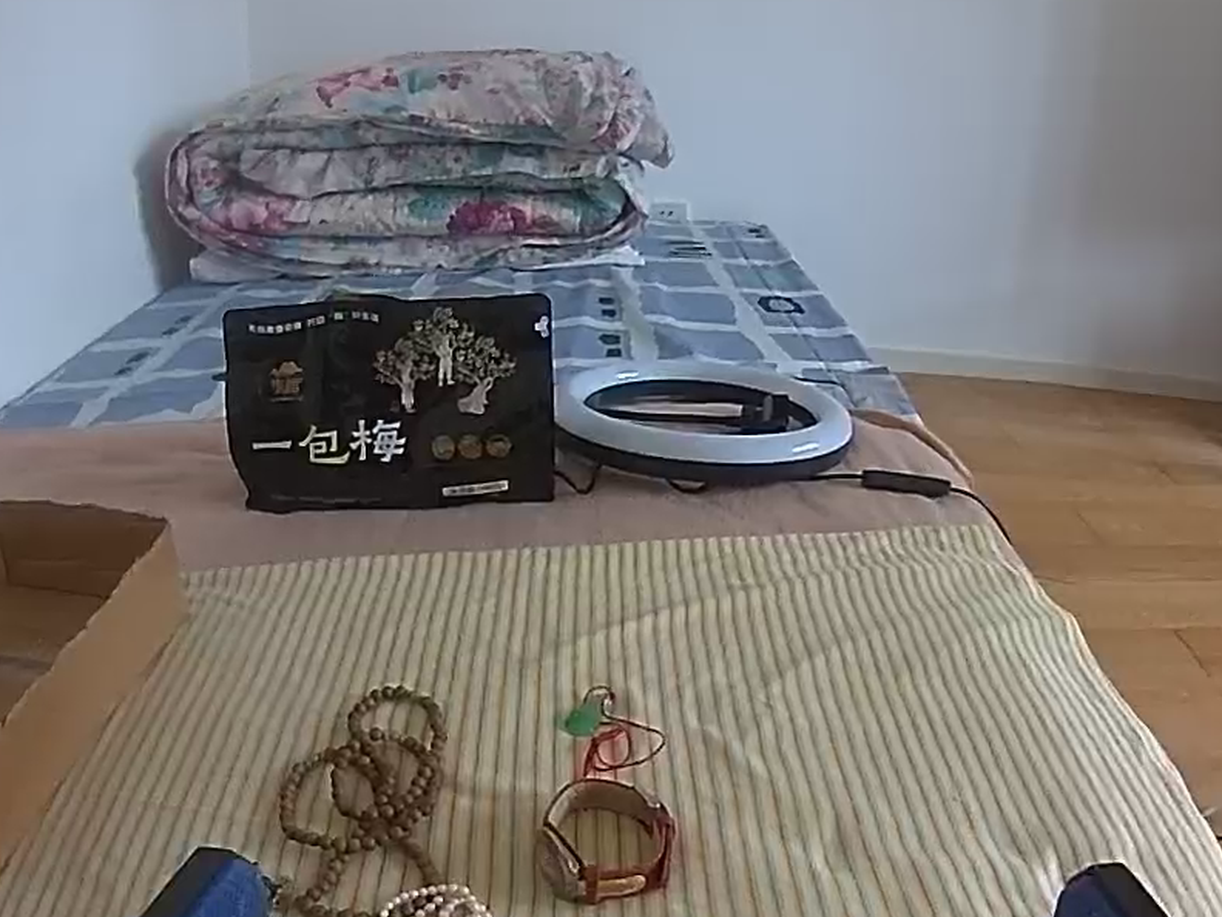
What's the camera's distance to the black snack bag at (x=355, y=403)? Around 635 mm.
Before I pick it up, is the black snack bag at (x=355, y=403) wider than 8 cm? yes
